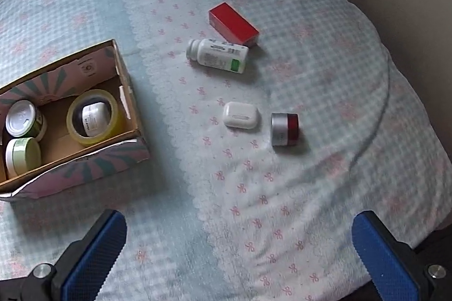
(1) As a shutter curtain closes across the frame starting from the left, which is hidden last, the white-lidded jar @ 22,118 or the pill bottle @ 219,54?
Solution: the pill bottle
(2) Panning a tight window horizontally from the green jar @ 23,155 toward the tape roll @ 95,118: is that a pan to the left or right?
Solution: right
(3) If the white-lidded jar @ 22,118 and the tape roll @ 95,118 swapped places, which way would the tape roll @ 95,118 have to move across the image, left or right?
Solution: left
